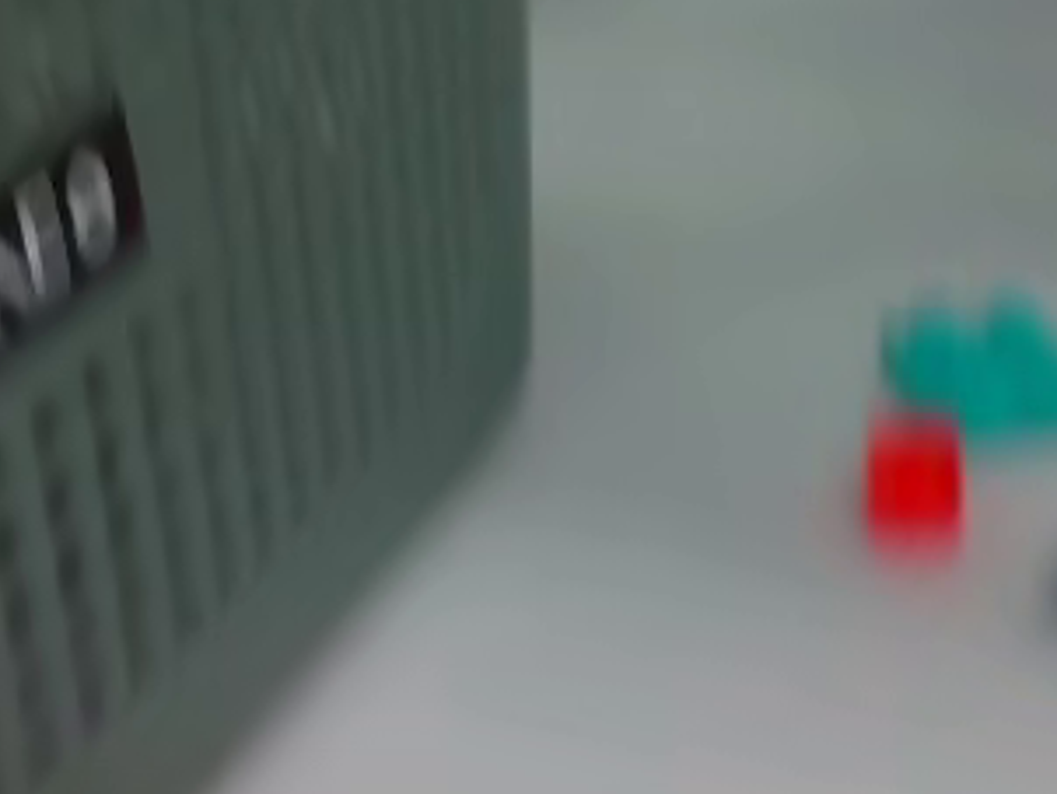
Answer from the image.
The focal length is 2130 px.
Depth reading at the small red block near column 911, row 449? A rough figure will do. -> 372 mm
Tell me the width of the small red block near column 911, row 449 in the real world. A rough figure will do. -> 16 mm
